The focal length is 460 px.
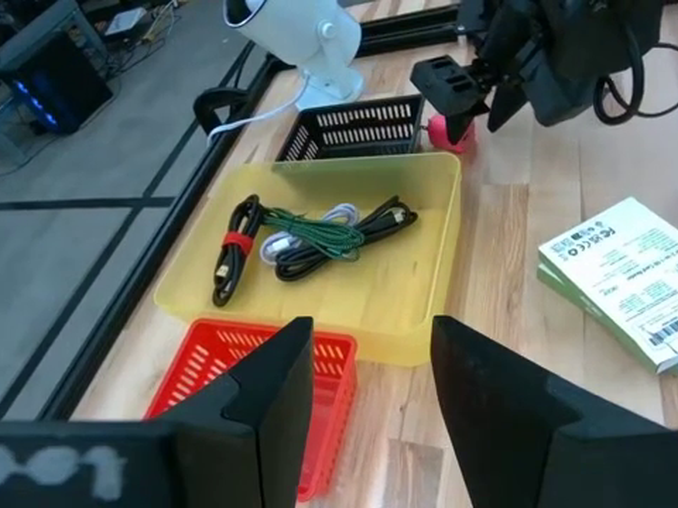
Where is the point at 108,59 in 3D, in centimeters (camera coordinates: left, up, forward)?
(167.6, 141.1, 329.4)

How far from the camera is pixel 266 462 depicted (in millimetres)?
61

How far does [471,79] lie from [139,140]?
2.618 meters

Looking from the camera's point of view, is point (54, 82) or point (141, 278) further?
point (54, 82)

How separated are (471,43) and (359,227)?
362 millimetres

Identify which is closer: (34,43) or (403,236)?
(403,236)

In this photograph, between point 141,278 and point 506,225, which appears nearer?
point 506,225

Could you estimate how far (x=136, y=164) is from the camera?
2.439m

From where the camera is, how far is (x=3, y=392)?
165.3 centimetres

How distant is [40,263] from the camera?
83.81 inches

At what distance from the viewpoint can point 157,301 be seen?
40.9 centimetres

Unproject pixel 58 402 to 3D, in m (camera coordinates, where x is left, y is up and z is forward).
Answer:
(0.271, -0.144, 0.436)

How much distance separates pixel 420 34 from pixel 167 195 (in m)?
1.751

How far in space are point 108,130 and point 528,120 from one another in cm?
293.5

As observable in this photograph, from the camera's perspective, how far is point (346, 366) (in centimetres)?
32.2

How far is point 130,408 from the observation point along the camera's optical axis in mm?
419

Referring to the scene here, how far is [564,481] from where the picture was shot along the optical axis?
2.22 inches

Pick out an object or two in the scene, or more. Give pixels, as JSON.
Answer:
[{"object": "yellow bin", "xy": [432, 275]}, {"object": "red basket", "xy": [329, 407]}]
